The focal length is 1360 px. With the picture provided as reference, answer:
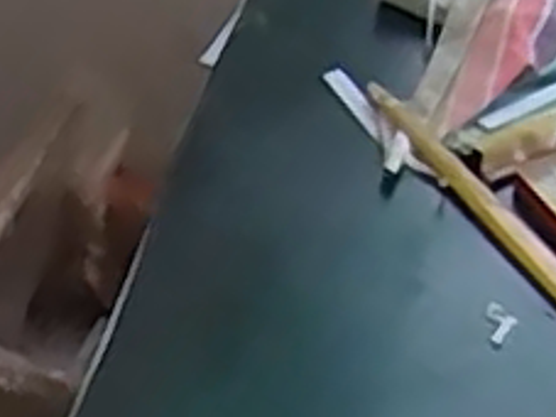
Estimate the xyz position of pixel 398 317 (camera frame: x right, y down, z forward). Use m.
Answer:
(0.055, 0.050, 0.625)

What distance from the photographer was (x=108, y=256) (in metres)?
1.323

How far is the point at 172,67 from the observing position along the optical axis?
1.690 meters

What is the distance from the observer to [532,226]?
64.9cm

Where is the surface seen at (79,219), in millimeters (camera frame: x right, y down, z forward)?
(-192, 11, 1328)

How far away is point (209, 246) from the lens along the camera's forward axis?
654 mm

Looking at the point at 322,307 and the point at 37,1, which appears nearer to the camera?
the point at 322,307

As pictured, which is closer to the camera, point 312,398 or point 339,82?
point 312,398

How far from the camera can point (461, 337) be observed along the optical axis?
614 millimetres

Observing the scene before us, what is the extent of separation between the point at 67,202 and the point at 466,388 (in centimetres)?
80.5

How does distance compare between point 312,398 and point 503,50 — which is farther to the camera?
point 503,50

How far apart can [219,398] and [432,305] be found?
111 mm

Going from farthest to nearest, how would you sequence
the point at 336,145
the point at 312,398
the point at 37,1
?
the point at 37,1 → the point at 336,145 → the point at 312,398

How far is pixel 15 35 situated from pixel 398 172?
1064 mm

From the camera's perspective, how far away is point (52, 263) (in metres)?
1.352

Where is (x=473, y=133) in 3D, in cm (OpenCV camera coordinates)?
(10.0, -3.8, 69.3)

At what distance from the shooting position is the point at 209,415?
573mm

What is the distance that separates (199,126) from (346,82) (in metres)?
0.081

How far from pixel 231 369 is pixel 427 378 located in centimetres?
8.7

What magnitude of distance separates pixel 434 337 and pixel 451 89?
0.156 metres

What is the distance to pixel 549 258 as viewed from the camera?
0.634 meters

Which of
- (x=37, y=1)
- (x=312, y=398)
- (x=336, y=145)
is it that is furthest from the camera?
(x=37, y=1)

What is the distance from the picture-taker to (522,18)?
0.732 m
